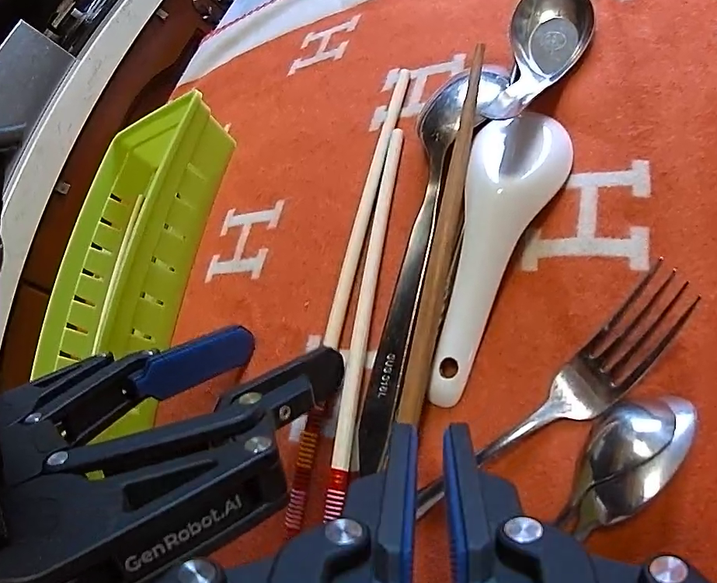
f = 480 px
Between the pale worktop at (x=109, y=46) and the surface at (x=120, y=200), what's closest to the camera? surface at (x=120, y=200)
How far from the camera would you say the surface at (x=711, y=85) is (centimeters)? 13.7
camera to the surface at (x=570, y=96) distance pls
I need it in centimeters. 17.2
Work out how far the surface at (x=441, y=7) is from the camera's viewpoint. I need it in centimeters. 24.0
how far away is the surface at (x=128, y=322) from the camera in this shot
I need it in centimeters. 23.2
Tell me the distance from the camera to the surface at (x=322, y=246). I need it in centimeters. 21.6
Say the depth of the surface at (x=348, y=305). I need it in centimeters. 19.5
